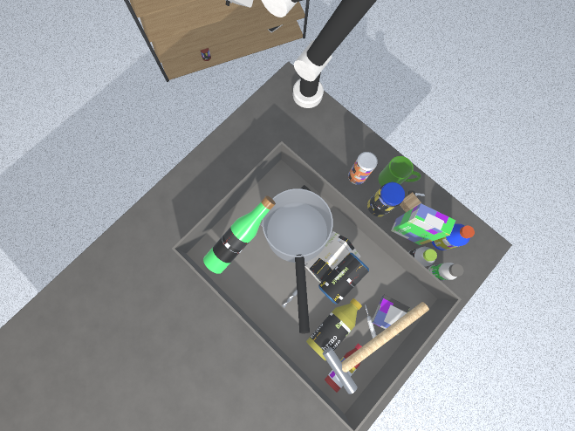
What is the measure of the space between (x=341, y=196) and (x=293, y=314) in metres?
0.343

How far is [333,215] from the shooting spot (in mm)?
1039

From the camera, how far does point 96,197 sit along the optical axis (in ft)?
6.399

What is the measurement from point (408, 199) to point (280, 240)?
0.386 meters

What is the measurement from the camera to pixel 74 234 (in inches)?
74.99

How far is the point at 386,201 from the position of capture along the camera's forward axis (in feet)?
2.978

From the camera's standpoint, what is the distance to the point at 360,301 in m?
0.991

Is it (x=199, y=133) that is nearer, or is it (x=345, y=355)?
(x=345, y=355)

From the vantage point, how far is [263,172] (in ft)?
3.364

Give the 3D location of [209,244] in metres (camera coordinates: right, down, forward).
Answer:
(-0.220, 0.083, 1.012)

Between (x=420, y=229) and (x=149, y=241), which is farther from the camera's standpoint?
(x=149, y=241)

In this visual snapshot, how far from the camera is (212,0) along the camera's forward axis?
1.841 m

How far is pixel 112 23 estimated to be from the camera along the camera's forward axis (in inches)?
86.12

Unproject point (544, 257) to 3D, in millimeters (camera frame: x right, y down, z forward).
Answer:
(1370, 225, 1948)

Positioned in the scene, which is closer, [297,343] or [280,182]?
[297,343]

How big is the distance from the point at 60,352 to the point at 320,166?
34.42 inches

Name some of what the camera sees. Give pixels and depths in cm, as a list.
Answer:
- can (343, 278): 88.3 cm
- box (423, 225): 87.5 cm

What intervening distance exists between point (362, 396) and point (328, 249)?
37.6 centimetres
